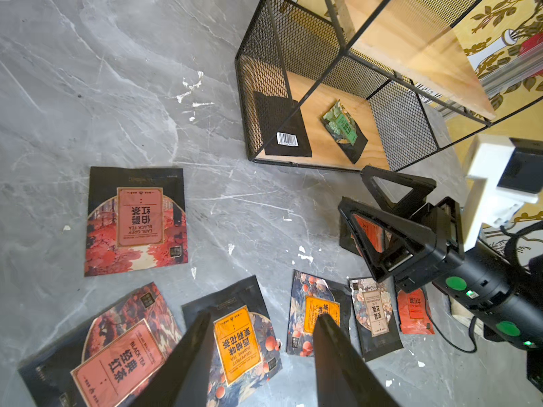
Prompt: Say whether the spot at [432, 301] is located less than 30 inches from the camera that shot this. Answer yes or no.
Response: yes

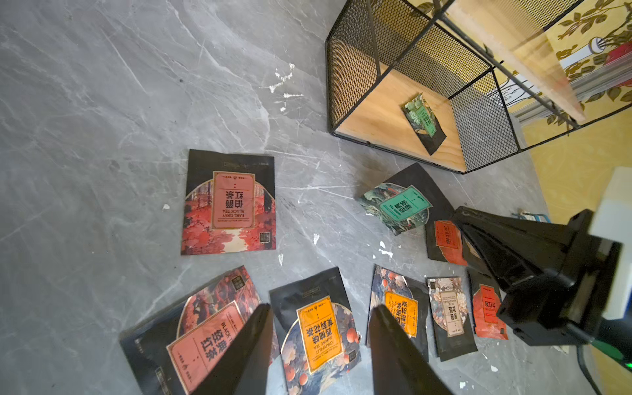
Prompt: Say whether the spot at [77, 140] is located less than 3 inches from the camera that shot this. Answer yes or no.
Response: no

